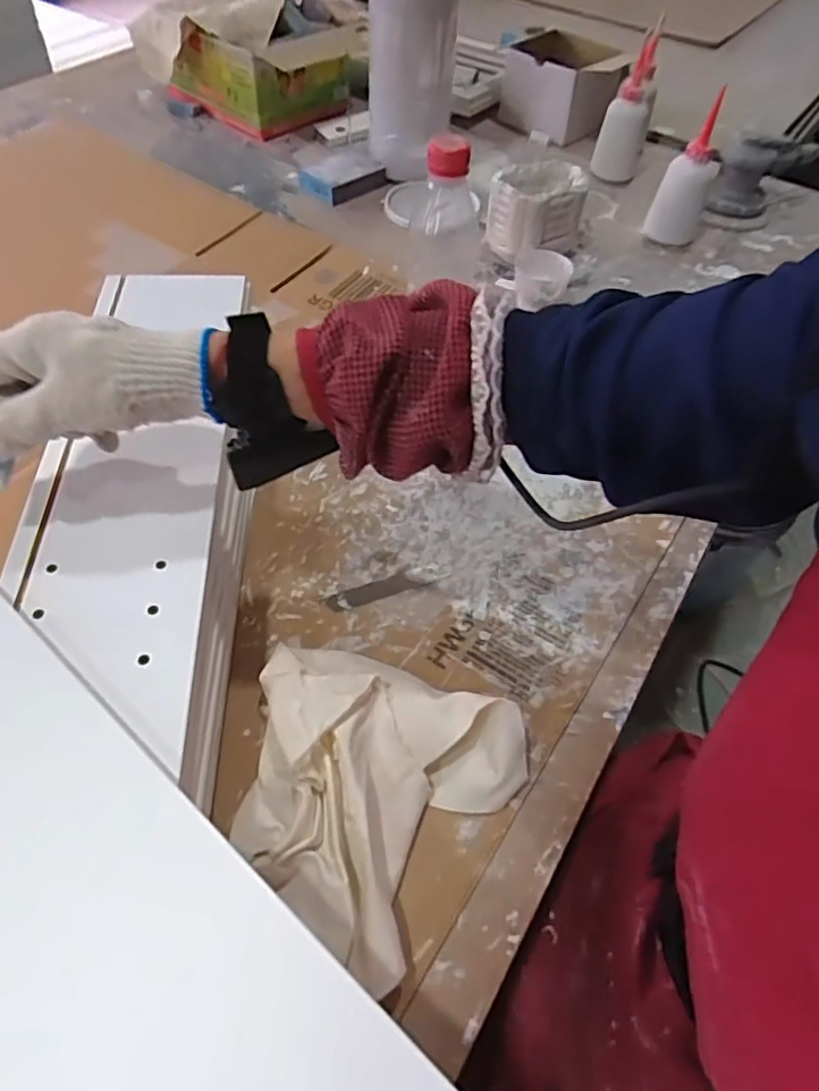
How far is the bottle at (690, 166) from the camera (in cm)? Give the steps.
Opposite edges: (724, 85), (669, 246)
True size across the line of sight ≈ 21.6 cm
Size in pixels = sqrt((724 - 669)^2 + (246 - 85)^2) = 170 px
Focal length ≈ 650 px
Distance from the camera = focal length * true size / size in pixels = 650 * 21.6 / 170 = 82.6 cm
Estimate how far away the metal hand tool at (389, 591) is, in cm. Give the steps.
Opposite edges: (324, 605), (437, 572)
True size across the line of sight ≈ 9.2 cm
Size in pixels = sqrt((437 - 324)^2 + (605 - 572)^2) = 118 px
Distance from the camera = focal length * true size / size in pixels = 650 * 9.2 / 118 = 50.7 cm
